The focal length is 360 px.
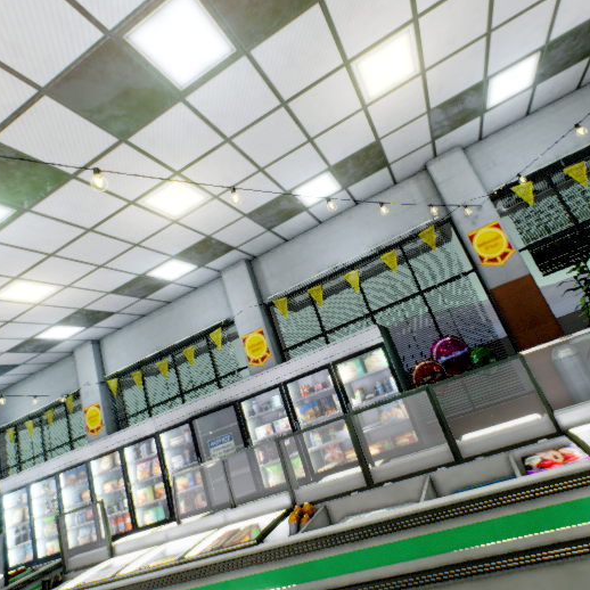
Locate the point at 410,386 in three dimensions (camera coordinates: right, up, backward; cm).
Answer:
(211, -165, -648)

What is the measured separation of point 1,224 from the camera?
5.17 m

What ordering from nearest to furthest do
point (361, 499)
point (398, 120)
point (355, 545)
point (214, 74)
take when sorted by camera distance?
point (355, 545) < point (361, 499) < point (214, 74) < point (398, 120)

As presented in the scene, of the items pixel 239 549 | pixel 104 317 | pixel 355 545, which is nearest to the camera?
pixel 355 545

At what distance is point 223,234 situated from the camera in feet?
23.6

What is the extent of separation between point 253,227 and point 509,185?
489 centimetres

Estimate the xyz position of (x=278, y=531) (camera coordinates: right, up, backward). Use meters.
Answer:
(-0.11, -1.69, -2.65)

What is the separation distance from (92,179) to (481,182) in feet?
21.4

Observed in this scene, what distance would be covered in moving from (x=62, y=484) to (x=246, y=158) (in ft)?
28.0

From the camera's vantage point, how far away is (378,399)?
259 inches

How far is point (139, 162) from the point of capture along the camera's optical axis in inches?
190

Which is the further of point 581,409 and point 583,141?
point 583,141

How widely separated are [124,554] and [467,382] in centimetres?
579

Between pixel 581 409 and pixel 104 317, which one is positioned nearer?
pixel 581 409

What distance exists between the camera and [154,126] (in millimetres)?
4382

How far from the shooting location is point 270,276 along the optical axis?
8469 mm

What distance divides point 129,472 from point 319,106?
8019 millimetres

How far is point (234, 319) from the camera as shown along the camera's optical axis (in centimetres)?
872

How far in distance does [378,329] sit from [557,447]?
4.08 meters

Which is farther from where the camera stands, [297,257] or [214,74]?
[297,257]

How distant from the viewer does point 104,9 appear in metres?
3.13

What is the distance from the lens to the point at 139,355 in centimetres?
981

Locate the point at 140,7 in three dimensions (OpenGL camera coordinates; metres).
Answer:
(-1.31, 2.48, -3.19)
